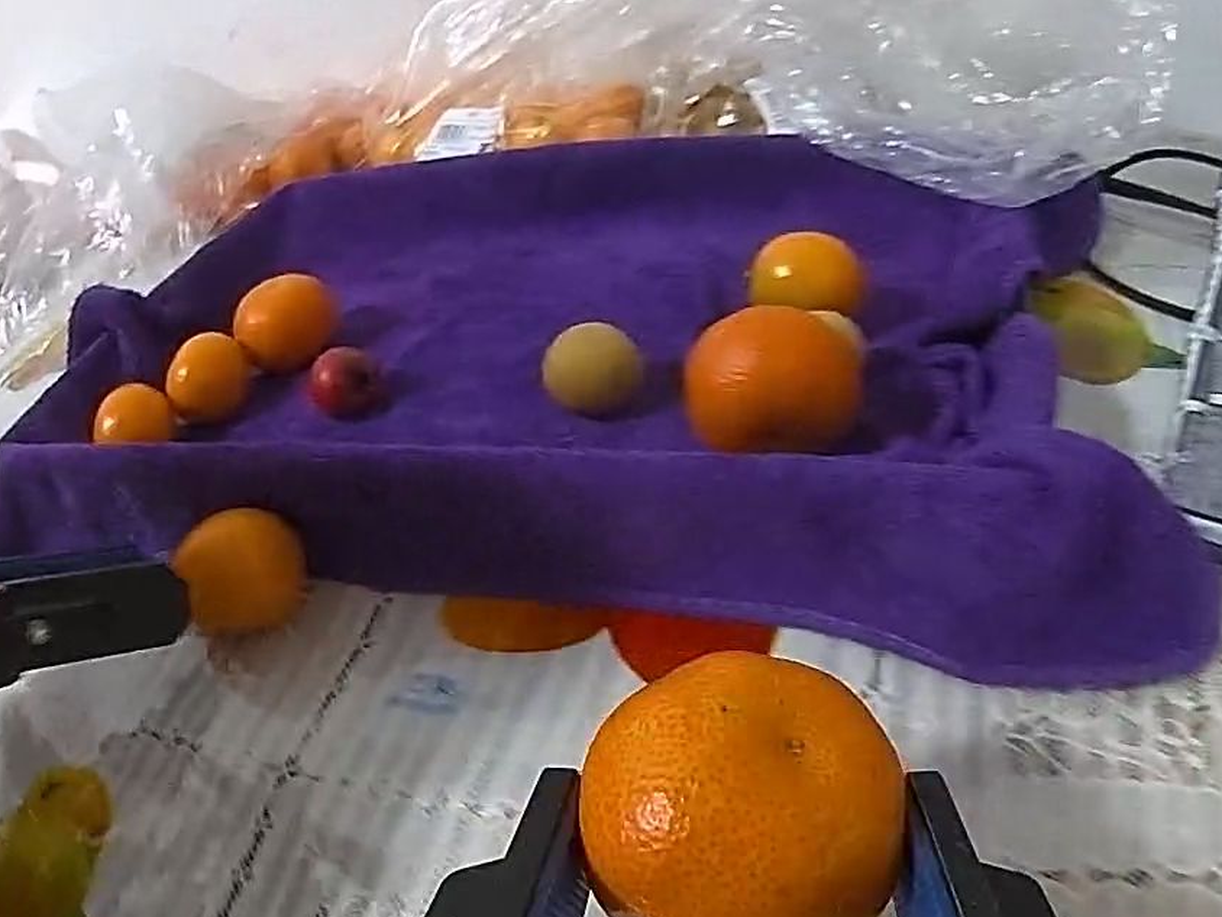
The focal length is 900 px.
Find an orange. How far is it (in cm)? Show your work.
Position in the image: (743, 787)
Opposite edges: (579, 816), (904, 816)
Apparent size = 904 - 579 = 325 px
Physical size ≈ 3.9 cm
Distance = focal length · physical size / apparent size = 900 · 3.9 / 325 = 10.8 cm
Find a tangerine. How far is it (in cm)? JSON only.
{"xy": [236, 565], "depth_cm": 19.2}
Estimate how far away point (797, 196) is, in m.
0.318
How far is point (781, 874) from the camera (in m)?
0.095
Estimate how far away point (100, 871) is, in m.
0.159
